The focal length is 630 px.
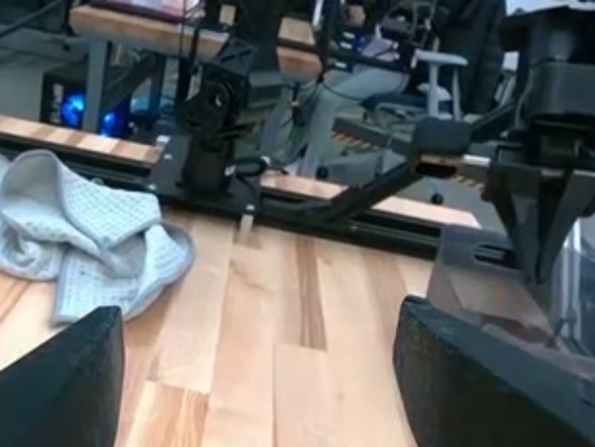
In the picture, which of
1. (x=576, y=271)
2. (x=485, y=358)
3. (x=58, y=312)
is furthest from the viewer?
(x=576, y=271)

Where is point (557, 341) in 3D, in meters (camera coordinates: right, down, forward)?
(0.231, 0.107, 0.610)

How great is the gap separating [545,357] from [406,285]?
21.6cm

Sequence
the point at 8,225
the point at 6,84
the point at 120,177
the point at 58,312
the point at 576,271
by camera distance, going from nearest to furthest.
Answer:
the point at 58,312, the point at 8,225, the point at 576,271, the point at 120,177, the point at 6,84

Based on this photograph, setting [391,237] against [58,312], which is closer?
[58,312]

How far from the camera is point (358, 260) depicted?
66.8 centimetres

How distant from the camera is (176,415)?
1.278ft

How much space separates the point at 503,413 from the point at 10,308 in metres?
0.435

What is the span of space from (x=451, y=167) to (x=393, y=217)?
0.843 ft

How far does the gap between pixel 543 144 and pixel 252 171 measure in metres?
0.335

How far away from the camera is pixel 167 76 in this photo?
3.037 meters

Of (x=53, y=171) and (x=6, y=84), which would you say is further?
(x=6, y=84)

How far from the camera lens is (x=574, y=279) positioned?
2.001 feet

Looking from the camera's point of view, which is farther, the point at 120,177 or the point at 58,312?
the point at 120,177

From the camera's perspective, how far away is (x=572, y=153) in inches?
17.53

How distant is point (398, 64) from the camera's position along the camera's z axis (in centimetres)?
266.0

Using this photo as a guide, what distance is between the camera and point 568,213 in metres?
0.459

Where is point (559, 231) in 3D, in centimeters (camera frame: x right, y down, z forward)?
(17.7, 0.5, 46.4)

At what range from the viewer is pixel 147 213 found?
1.796 feet

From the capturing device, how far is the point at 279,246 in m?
0.651

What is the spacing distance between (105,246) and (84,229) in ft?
0.087

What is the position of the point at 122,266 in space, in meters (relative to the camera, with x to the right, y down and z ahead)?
(-0.145, 0.035, 0.504)

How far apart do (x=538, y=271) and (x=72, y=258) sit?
0.353m
